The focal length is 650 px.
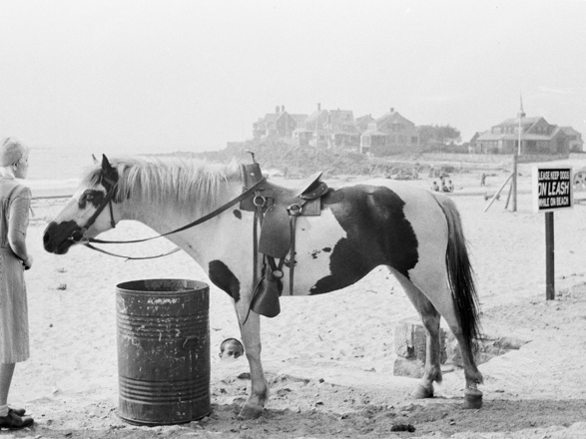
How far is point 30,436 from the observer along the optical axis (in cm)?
384

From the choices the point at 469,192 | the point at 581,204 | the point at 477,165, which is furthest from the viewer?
the point at 477,165

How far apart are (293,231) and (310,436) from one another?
1.25m

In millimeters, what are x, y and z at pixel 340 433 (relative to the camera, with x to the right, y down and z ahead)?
(290, 1295, 3925)

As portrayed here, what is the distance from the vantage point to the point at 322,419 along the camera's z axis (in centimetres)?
417

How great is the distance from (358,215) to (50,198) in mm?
24865

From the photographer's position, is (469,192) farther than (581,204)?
Yes

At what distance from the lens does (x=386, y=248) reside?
4.32 m

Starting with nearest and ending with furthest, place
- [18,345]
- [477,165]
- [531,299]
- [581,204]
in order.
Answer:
[18,345] < [531,299] < [581,204] < [477,165]

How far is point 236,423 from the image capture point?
4121 millimetres

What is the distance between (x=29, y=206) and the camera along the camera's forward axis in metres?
3.95

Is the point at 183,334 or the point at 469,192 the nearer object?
the point at 183,334

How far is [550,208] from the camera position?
7.76 metres

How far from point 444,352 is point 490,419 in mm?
1605

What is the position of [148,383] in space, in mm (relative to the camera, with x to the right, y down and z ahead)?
(-908, 1031, 4041)

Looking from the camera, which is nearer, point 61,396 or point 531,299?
point 61,396

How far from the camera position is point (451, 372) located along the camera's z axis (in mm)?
5347

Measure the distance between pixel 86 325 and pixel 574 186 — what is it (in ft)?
19.4

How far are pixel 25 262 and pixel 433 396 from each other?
2.89 meters

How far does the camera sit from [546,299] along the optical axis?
301 inches

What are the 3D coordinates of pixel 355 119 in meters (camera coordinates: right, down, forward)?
(6.95, -11.10, 71.83)

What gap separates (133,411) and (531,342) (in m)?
3.53

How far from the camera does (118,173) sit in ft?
13.6
